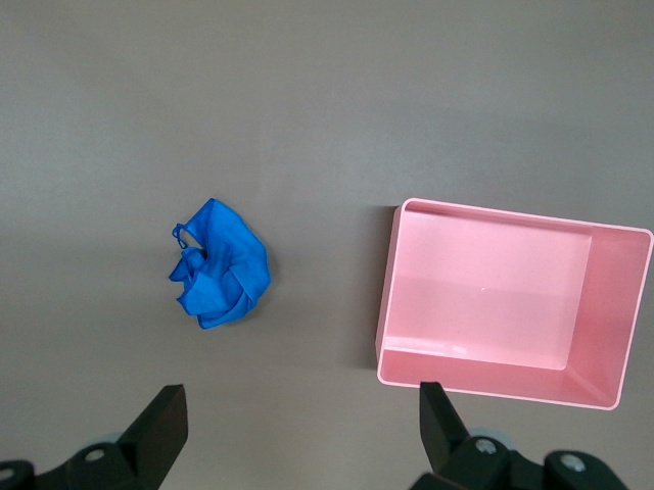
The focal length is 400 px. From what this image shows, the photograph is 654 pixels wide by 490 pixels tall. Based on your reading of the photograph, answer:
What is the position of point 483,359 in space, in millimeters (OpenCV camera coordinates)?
(240, 176, 612)

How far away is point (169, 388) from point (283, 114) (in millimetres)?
495

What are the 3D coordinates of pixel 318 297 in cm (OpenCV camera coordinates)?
(-1.7, 7.8, 60.5)

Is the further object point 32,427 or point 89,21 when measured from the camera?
point 32,427

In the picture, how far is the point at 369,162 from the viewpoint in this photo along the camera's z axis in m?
0.58

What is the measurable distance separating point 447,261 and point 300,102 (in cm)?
32.0

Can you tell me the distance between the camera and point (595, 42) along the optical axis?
1.857 feet

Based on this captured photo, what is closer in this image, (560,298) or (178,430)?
(178,430)

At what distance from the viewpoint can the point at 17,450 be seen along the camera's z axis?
0.63m

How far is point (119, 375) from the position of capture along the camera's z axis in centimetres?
61.6

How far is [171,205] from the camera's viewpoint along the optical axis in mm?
591

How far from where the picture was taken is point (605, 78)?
1.874 feet

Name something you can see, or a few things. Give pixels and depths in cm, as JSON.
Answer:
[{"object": "blue wad", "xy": [227, 271], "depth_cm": 57.0}, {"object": "pink bin", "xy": [488, 296], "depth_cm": 60.1}]

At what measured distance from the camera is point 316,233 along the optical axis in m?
0.59

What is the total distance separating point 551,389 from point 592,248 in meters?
0.22

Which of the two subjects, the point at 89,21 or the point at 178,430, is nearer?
the point at 178,430

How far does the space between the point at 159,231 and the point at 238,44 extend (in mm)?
297

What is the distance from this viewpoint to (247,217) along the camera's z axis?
59.3 cm
